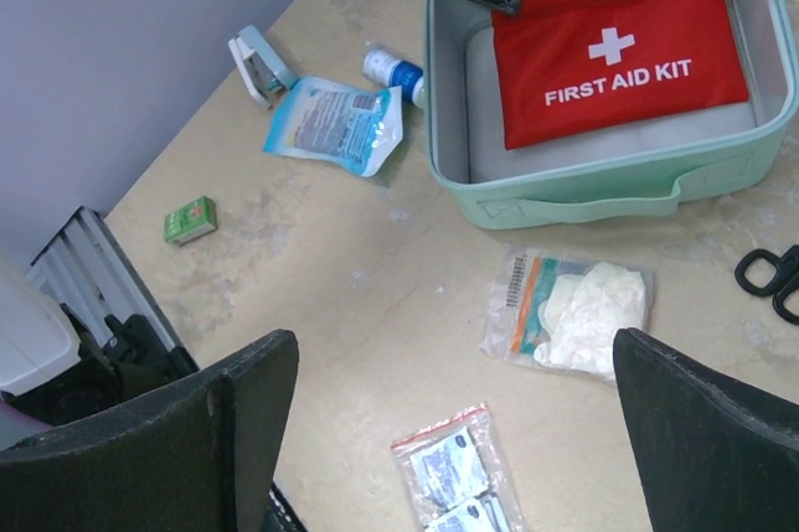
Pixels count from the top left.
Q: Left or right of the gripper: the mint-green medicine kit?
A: right
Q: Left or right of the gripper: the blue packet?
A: left
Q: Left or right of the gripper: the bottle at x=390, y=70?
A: left
